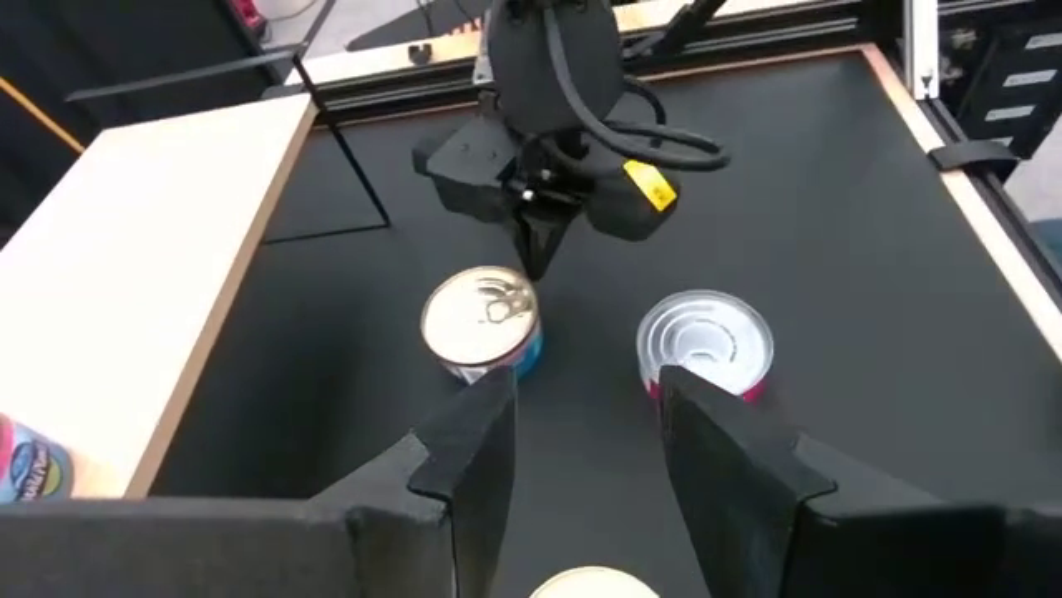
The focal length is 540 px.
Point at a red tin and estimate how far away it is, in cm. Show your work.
Pixel: (706, 346)
Opposite edges: (636, 343), (774, 343)
Apparent span = 774 − 636 = 138 px
Real span ≈ 9.0 cm
Distance = focal length × real span ÷ apparent span = 540 × 9.0 ÷ 138 = 35.2 cm
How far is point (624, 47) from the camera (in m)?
0.651
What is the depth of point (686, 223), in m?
0.481
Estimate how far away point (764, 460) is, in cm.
6.7
